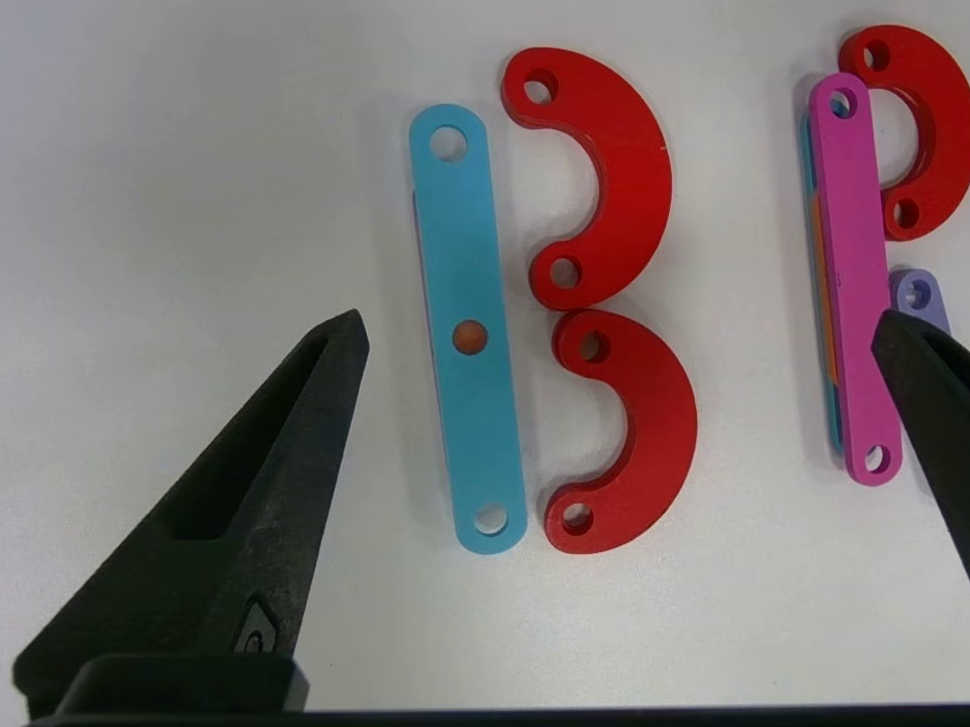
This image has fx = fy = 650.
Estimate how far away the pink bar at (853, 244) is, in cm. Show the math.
Physical size ≈ 13.0 cm
Endpoints: (836, 74), (878, 484)
Size in pixels = sqrt((878 - 836)^2 + (484 - 74)^2) = 412 px
Depth = focal length * physical size / size in pixels = 650 * 13.0 / 412 = 20.5 cm
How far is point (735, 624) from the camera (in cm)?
21.4
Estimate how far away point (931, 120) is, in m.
0.213
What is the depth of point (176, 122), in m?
0.162
